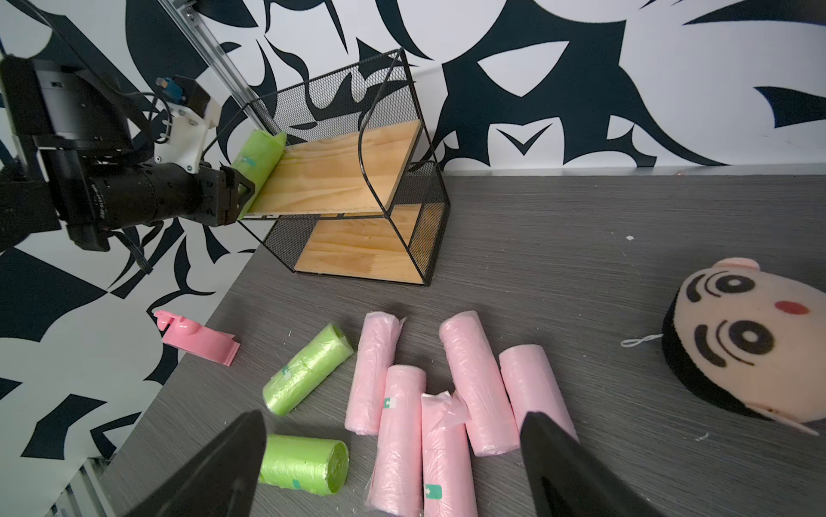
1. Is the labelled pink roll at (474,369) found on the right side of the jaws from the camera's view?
Yes.
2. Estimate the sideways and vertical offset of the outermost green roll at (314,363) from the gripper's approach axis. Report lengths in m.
left 0.120, down 0.215
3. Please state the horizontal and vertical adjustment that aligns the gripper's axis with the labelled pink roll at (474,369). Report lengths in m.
right 0.083, down 0.155
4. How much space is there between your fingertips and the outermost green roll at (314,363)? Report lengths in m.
0.346
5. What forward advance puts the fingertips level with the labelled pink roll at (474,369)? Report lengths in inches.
6.9
